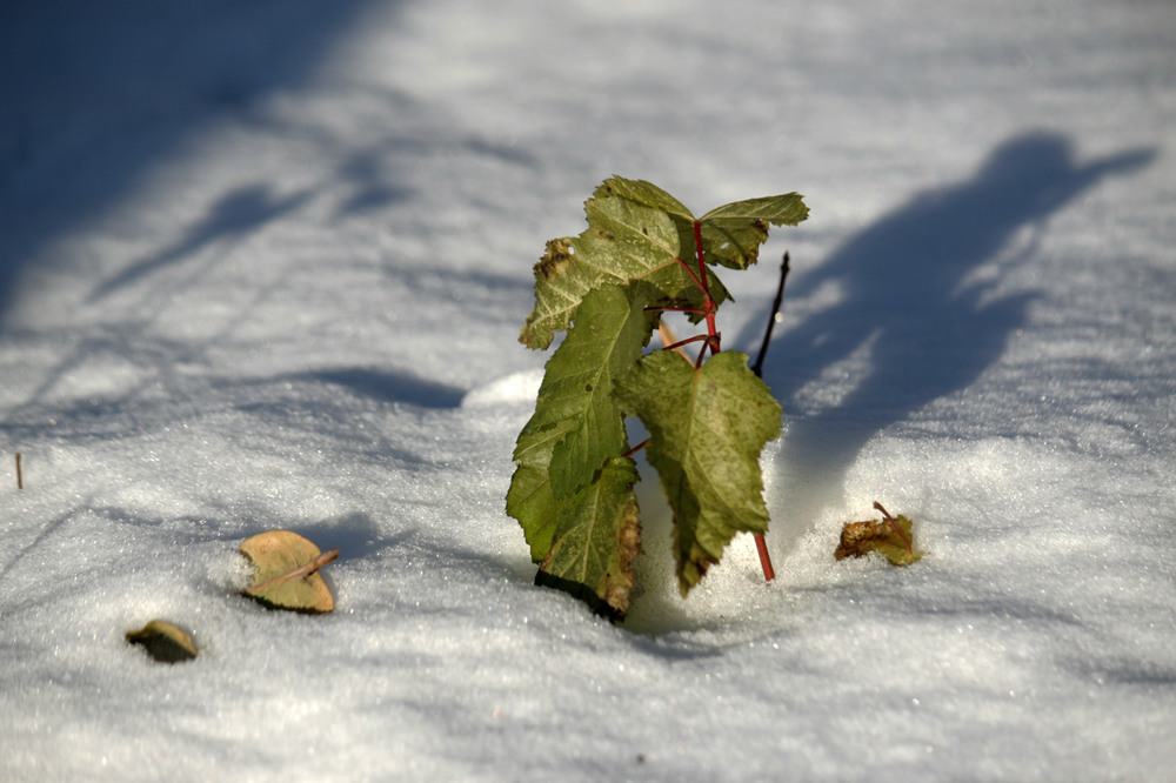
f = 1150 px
How far does the red stem @ [714, 350] lie from the point of view of this shot in cm? Format: JSON
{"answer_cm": 31.3}
please estimate depth for the green leaf @ [578, 408]
I need it in cm. Format: JSON
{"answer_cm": 31.8}
How far into the scene is the small brown leaf fragment @ [288, 571], counting from the camera in cm? Format: JSON
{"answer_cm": 32.5}
what is distance of the spot at pixel [33, 646] to the camera
I need it in cm. Format: JSON
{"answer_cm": 31.3}
In terms of distance from the camera, does the spot at pixel [241, 443] exceed the spot at pixel [730, 426]? Format: JSON
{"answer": true}
How far away from the viewer does the spot at pixel [982, 556] sit in cm? Format: JSON
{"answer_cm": 33.1}
I need the actual distance from the green leaf @ [578, 408] to the red stem @ [714, 350], not the on-screen one. I need it in cm. Format: JSON
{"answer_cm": 4.1}
